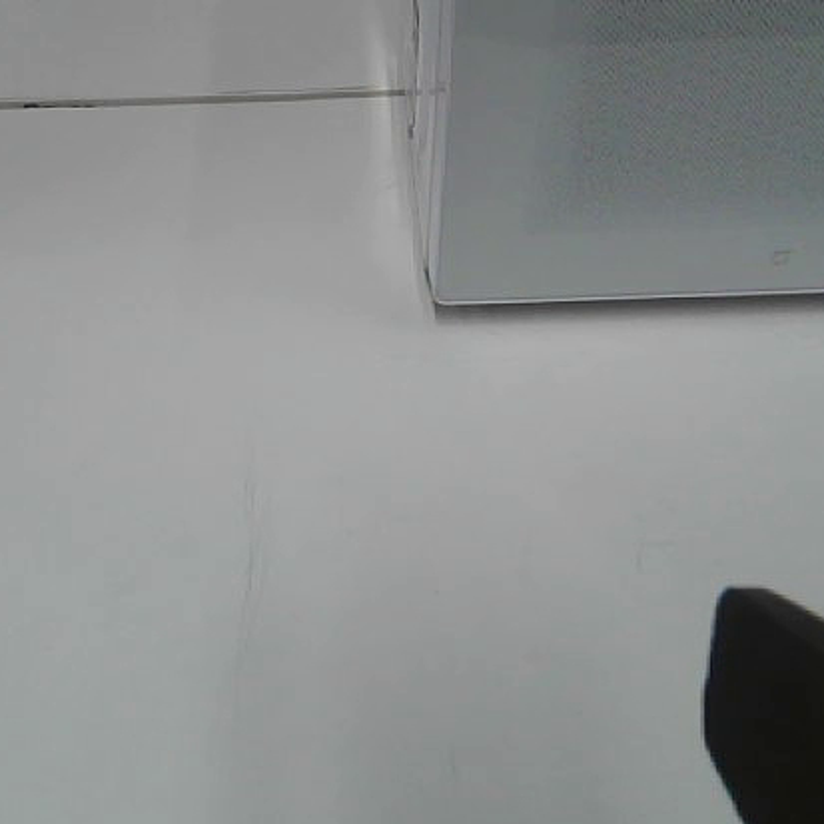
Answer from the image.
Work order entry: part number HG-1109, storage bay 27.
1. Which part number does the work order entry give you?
The work order entry gives part number HG-1109.
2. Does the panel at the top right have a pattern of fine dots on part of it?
Yes, part of the panel is covered in a fine dotted pattern.
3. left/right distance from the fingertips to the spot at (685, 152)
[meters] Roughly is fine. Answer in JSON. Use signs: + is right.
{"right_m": 0.17}
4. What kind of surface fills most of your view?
Most of the view is a plain, pale grey-white surface with a few faint scuff marks.
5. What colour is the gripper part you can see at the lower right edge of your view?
Black
